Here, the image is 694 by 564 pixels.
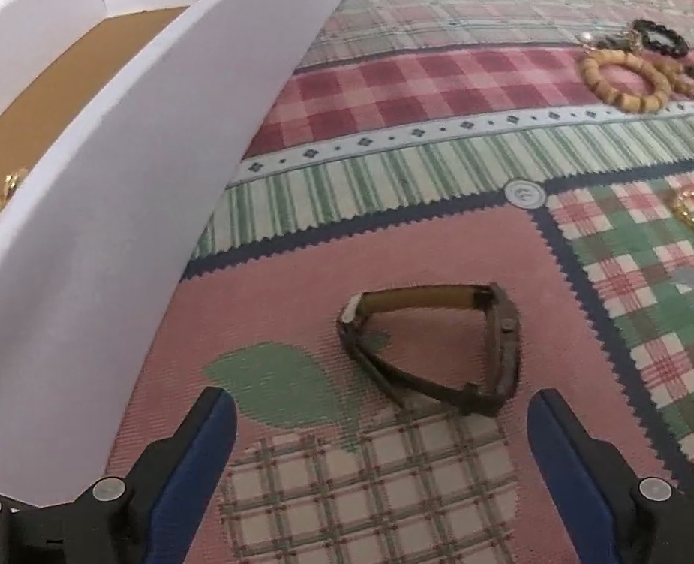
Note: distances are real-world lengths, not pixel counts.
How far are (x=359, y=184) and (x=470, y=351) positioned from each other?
0.11 metres

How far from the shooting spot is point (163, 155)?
185 mm

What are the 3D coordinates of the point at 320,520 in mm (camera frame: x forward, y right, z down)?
(154, -11, 87)

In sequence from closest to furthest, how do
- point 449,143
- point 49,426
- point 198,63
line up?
point 49,426 → point 198,63 → point 449,143

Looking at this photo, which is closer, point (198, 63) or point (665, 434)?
point (665, 434)

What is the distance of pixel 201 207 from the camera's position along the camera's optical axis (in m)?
0.23

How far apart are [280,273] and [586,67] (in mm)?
287

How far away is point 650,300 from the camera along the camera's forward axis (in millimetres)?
193

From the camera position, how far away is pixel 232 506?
15.9 cm

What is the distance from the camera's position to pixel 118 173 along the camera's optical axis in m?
0.16

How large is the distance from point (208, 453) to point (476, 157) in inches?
8.78

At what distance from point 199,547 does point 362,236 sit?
0.16 metres

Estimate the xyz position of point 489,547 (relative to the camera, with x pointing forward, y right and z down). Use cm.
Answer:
(14.1, 4.9, 9.5)

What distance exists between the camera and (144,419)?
0.18 m

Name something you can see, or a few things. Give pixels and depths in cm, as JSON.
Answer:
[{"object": "open white box", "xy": [97, 197], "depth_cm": 14.8}, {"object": "brown leather watch", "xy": [435, 345], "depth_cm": 19.1}, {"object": "patchwork cloth", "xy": [368, 563], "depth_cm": 14.2}]

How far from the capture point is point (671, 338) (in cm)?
18.0

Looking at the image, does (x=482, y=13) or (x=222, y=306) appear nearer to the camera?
(x=222, y=306)

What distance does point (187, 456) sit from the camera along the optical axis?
0.09 meters
